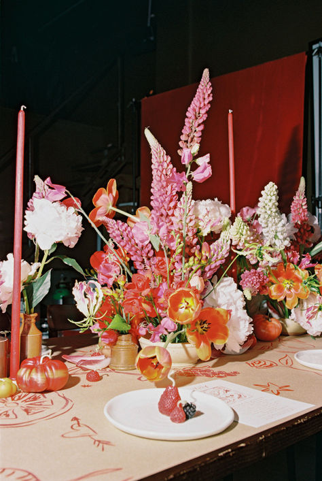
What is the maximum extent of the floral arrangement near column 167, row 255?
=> About 1.8 feet
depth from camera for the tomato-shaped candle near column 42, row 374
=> About 4.2 feet
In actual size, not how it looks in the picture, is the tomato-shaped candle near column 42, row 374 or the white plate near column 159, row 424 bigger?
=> The white plate
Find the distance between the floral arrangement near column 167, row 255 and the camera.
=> About 5.0 feet
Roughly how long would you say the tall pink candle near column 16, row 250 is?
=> About 1.6 feet
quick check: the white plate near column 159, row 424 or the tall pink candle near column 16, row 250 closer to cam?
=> The white plate
